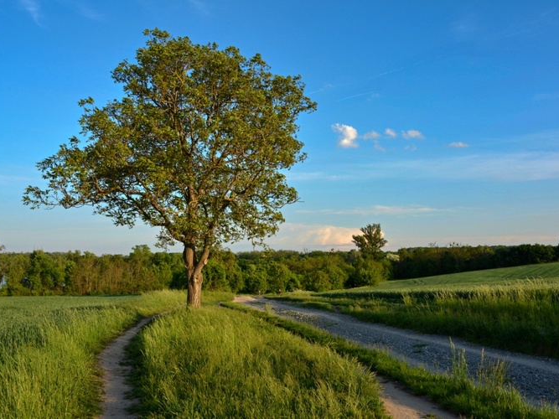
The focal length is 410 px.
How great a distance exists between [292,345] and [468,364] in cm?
446

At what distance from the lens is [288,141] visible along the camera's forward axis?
19.4 metres

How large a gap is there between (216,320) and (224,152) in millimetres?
7777

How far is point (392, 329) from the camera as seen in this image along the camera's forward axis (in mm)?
16739

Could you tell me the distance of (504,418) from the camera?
558 cm

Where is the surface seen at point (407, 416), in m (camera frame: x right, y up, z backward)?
(1.92, -3.10, -6.06)

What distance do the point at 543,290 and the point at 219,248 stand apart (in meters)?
14.9

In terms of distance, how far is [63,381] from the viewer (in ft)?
24.2

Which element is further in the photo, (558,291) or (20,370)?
(558,291)

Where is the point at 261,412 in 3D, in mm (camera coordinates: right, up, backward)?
(-247, -2845, -5707)

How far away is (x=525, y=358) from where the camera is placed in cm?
1058

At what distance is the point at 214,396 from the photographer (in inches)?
257

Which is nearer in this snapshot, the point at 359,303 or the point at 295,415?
the point at 295,415

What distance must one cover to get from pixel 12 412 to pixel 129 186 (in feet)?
43.7

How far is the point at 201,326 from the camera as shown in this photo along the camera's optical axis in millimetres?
11964

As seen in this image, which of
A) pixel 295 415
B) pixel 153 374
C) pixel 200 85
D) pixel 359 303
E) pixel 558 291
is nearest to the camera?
pixel 295 415

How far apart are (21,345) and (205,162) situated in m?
10.6

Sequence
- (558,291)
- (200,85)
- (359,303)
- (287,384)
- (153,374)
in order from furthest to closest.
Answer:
(359,303) → (200,85) → (558,291) → (153,374) → (287,384)

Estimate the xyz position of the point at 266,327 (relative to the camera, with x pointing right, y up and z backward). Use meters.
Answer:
(-0.48, -4.18, -14.46)

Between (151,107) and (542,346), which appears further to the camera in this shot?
(151,107)

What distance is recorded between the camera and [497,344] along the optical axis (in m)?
12.2

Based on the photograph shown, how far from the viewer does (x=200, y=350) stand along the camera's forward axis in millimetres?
9390

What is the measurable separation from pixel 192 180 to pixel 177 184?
4.09 feet
